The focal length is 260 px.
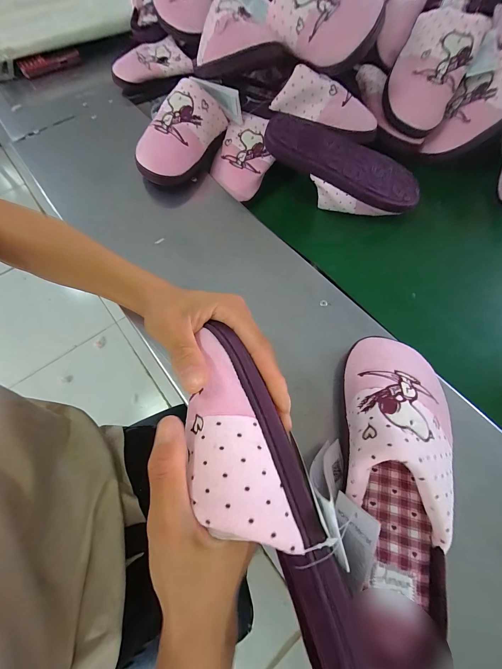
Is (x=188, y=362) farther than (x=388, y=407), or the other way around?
(x=388, y=407)

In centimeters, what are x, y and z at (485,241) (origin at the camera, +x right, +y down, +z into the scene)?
(40.0, -15.9, 44.4)

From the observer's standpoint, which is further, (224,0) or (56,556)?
(224,0)

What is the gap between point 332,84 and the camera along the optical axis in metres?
0.377

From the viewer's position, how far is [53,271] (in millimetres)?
276

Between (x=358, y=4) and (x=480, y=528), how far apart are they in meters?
0.612

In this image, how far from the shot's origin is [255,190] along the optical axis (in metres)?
0.444

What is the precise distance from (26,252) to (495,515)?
53.2cm

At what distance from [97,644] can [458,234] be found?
73.2 cm

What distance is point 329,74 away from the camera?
1.234 ft

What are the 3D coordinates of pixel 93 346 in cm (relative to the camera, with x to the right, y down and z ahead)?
(-65.2, 4.9, 107.7)

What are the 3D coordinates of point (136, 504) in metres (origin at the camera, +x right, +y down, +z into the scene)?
(-0.148, 0.220, 0.338)

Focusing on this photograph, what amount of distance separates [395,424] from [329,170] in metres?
0.359

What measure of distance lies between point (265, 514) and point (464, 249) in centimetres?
54.0

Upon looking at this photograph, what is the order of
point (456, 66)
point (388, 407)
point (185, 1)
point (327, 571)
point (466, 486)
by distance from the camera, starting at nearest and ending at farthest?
1. point (327, 571)
2. point (388, 407)
3. point (466, 486)
4. point (456, 66)
5. point (185, 1)

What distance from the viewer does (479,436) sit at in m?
0.272

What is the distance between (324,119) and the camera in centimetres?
40.1

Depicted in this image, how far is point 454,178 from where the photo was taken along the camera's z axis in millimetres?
439

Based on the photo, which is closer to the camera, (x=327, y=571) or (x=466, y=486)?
(x=327, y=571)

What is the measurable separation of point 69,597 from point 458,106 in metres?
0.835

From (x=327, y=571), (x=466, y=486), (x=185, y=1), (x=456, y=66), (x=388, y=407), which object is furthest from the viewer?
(x=185, y=1)

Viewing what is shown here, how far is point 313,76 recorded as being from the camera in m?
0.376

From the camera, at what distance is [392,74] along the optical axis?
427 millimetres
